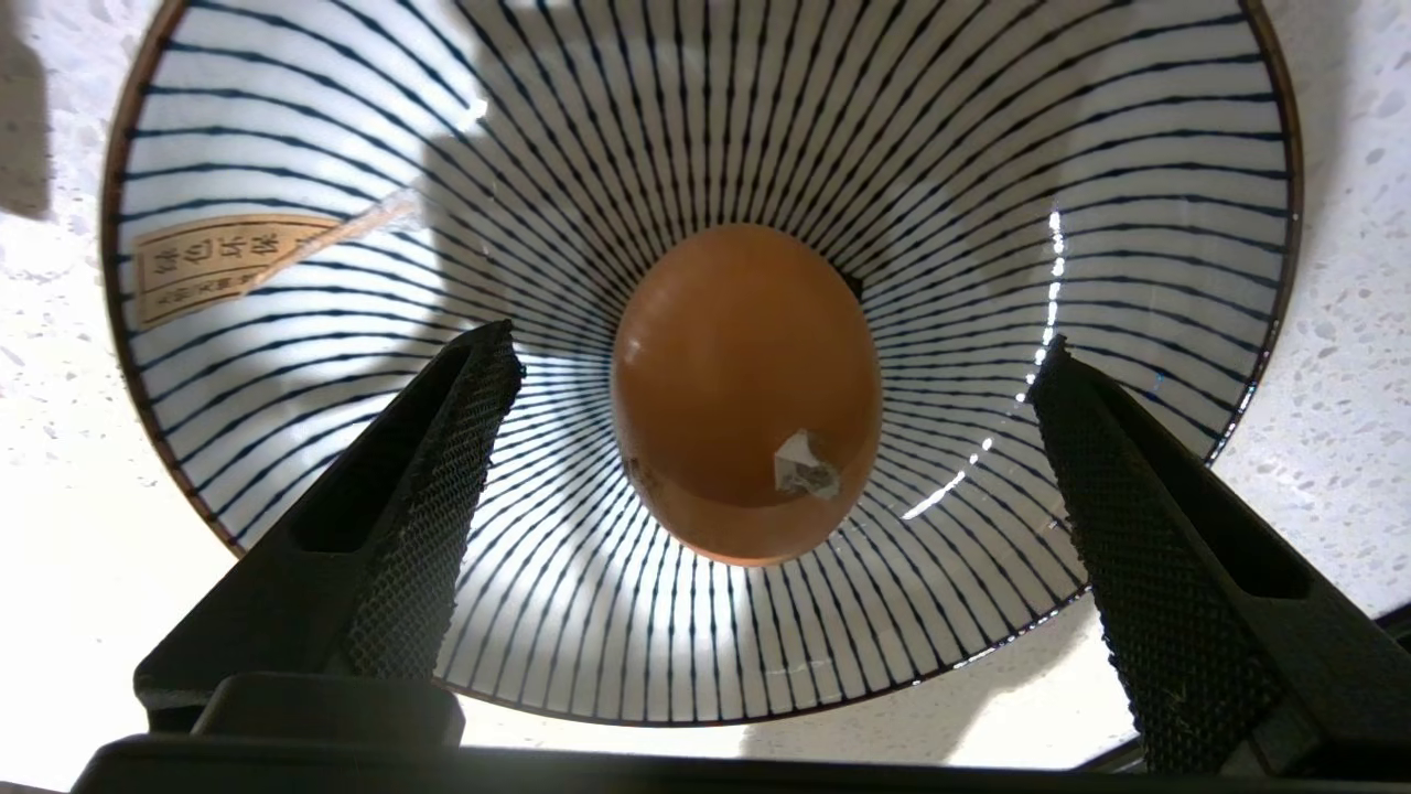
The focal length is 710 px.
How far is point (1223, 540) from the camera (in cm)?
8.5
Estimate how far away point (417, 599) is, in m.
0.085
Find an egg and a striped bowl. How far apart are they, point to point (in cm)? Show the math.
Egg: pixel (745, 390), depth: about 9.7 cm
Striped bowl: pixel (1159, 164), depth: about 11.4 cm
Difference across the image: about 7.6 cm
Depth difference = 11.4 - 9.7 = 1.7 cm
Straight-line distance = sqrt(difference across the image^2 + depth difference^2) = sqrt(7.6^2 + 1.7^2) = 7.8 cm
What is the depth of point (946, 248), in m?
0.131
